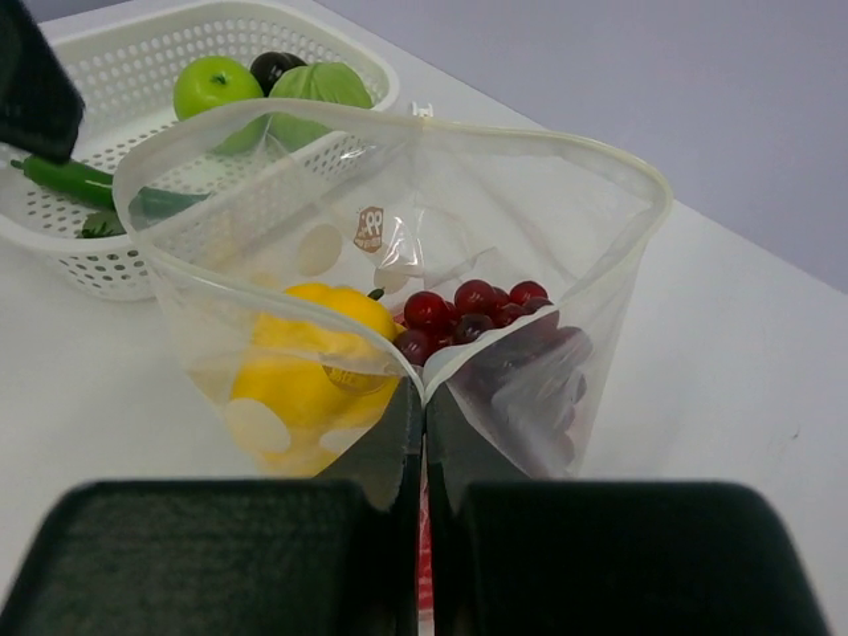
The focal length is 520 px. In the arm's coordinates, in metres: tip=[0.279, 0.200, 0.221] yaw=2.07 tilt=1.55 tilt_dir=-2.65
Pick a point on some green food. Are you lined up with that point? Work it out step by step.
Green food: pixel (213, 89)
Spot straight below the gripper: (373, 573)
Gap right in the image ≈ -0.167 m
Gap up in the image ≈ 0.360 m
Image right, in the arm's axes = (cos(yaw), sin(yaw)) = (cos(2.07), sin(2.07)) = (-0.479, 0.878)
Image up, in the arm's axes = (-sin(yaw), cos(yaw)) = (-0.878, -0.479)
Move = gap right * image right + gap up * image up = -0.167 * (-0.479, 0.878) + 0.360 * (-0.878, -0.479) = (-0.236, -0.319) m
New position = tip + move = (0.279, 0.200) + (-0.236, -0.319) = (0.043, -0.119) m
Length of the move = sqrt((-0.236)^2 + (-0.319)^2) = 0.397 m
Lined up (within 0.02 m)? 0.397 >= 0.02, so no
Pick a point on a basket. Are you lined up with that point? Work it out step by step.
Basket: pixel (80, 253)
Spot straight below the gripper: (373, 573)
Gap right in the image ≈ -0.192 m
Gap up in the image ≈ 0.149 m
Image right, in the arm's axes = (cos(yaw), sin(yaw)) = (cos(2.07), sin(2.07)) = (-0.479, 0.878)
Image up, in the arm's axes = (-sin(yaw), cos(yaw)) = (-0.878, -0.479)
Move = gap right * image right + gap up * image up = -0.192 * (-0.479, 0.878) + 0.149 * (-0.878, -0.479) = (-0.039, -0.240) m
New position = tip + move = (0.279, 0.200) + (-0.039, -0.240) = (0.240, -0.040) m
Length of the move = sqrt((-0.039)^2 + (-0.240)^2) = 0.243 m
Lined up (within 0.02 m)? 0.243 >= 0.02, so no
